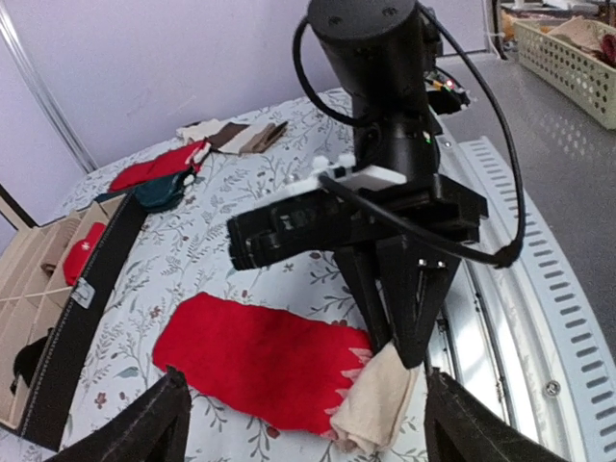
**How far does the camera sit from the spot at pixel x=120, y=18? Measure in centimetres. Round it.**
Depth: 52 centimetres.

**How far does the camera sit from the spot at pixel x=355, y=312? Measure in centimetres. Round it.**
Depth: 23 centimetres.

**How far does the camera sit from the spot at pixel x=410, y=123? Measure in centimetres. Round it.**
Depth: 19 centimetres.

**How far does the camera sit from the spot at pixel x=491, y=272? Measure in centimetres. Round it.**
Depth: 22 centimetres.

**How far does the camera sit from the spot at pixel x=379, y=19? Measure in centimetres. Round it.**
Depth: 13 centimetres.

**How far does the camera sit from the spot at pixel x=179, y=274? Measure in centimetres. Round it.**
Depth: 32 centimetres.

